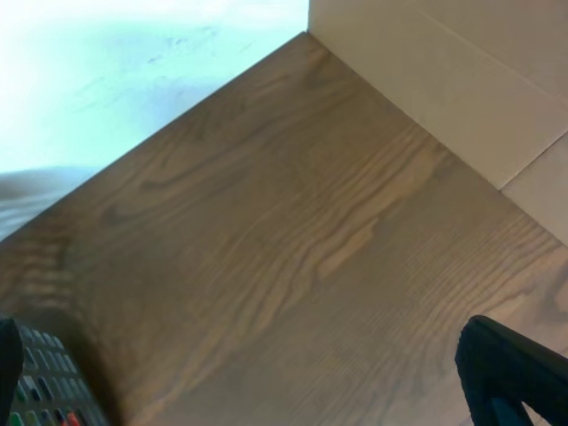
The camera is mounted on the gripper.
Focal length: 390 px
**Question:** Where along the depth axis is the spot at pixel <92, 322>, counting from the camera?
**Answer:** Around 51.2 centimeters

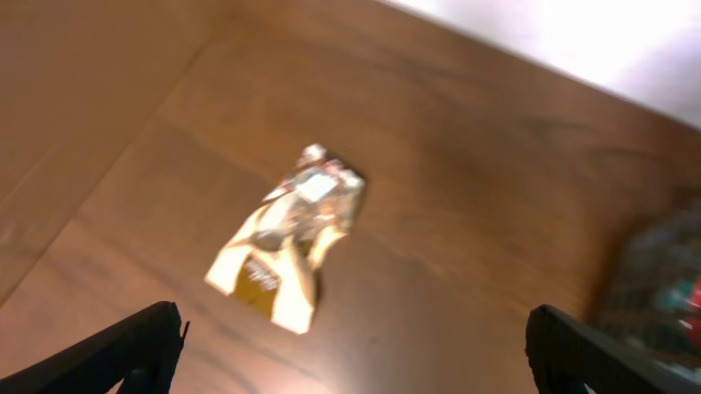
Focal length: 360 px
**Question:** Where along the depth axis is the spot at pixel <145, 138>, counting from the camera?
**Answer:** Around 55.1 centimeters

